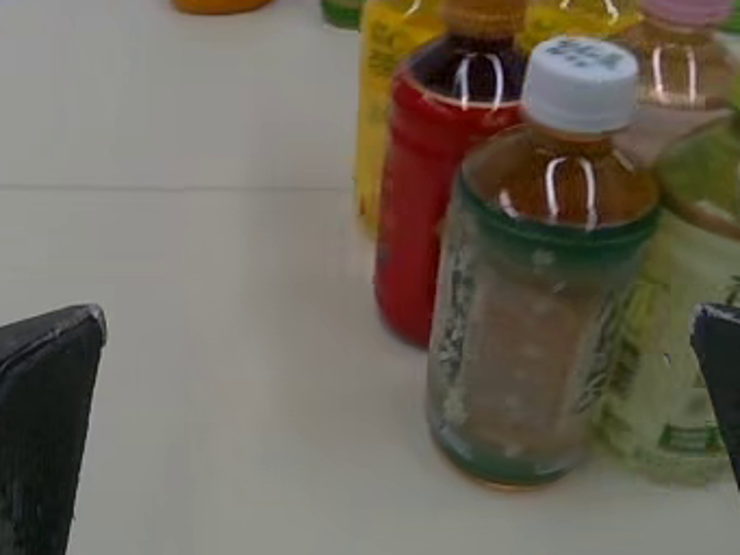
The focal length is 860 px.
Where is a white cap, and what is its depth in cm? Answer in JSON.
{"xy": [580, 81], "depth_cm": 22.3}
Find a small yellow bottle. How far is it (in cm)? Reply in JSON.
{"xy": [402, 20], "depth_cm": 35.1}
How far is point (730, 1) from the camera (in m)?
0.29
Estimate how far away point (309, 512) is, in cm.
29.2
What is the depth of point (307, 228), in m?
0.43
